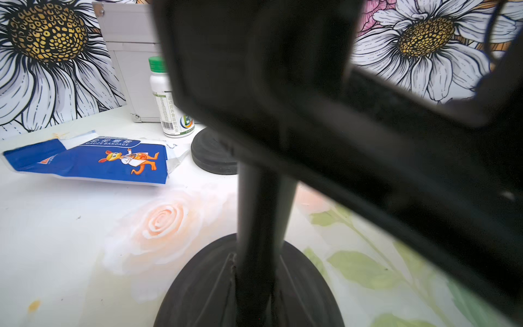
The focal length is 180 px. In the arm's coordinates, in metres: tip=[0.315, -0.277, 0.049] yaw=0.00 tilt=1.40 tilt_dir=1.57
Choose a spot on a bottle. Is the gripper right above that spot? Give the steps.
Bottle: pixel (177, 123)
Going straight down, the gripper lands at: (253, 303)
Gap right in the image ≈ -0.122 m
Gap up in the image ≈ 0.214 m
Image right, in the arm's axes = (cos(yaw), sin(yaw)) = (cos(0.00), sin(0.00)) = (1.000, 0.000)
Image up, in the arm's axes = (-sin(yaw), cos(yaw)) = (0.000, 1.000)
Move = gap right × image right + gap up × image up = -0.122 × (1.000, 0.000) + 0.214 × (0.000, 1.000) = (-0.122, 0.214) m
Goal = tip + move = (0.315, -0.277) + (-0.122, 0.214) = (0.193, -0.063) m
Length of the move = √((-0.122)² + 0.214²) = 0.246 m
Lined up (within 0.02 m)? 0.246 ≥ 0.02, so no
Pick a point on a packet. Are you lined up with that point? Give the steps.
Packet: pixel (93, 157)
Going straight down, the gripper lands at: (253, 303)
Gap right in the image ≈ -0.173 m
Gap up in the image ≈ 0.111 m
Image right, in the arm's axes = (cos(yaw), sin(yaw)) = (cos(0.00), sin(0.00)) = (1.000, 0.000)
Image up, in the arm's axes = (-sin(yaw), cos(yaw)) = (0.000, 1.000)
Move = gap right × image right + gap up × image up = -0.173 × (1.000, 0.000) + 0.111 × (0.000, 1.000) = (-0.173, 0.111) m
Goal = tip + move = (0.315, -0.277) + (-0.173, 0.111) = (0.142, -0.166) m
Length of the move = √((-0.173)² + 0.111²) = 0.206 m
Lined up (within 0.02 m)? 0.206 ≥ 0.02, so no
